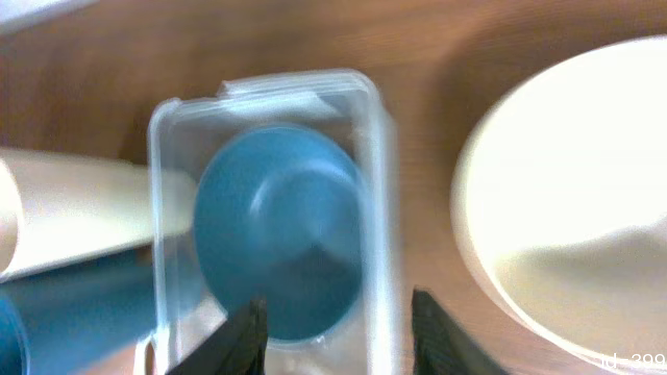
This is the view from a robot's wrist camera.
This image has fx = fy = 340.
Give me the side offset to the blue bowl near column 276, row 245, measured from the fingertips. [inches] left: 2.0
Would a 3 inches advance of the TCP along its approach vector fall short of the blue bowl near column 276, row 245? Yes.
